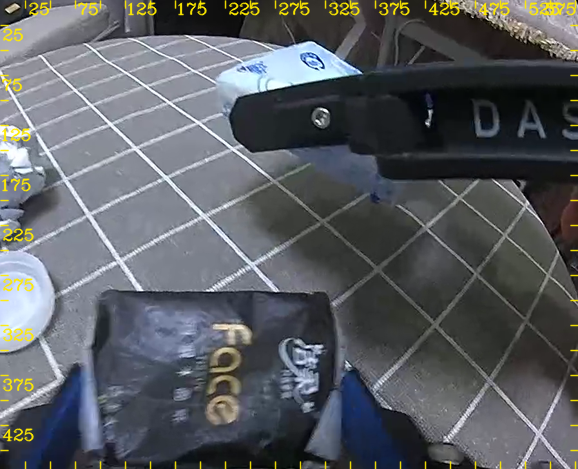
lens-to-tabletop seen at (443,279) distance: 16.4 cm
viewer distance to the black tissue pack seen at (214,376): 9.9 cm
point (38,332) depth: 11.6 cm
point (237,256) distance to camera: 15.5 cm
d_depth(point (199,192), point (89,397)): 8.9 cm
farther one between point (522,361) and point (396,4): point (396,4)
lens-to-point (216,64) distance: 27.9 cm
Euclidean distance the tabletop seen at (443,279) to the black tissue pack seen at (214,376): 11.1 cm
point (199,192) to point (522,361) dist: 16.3 cm
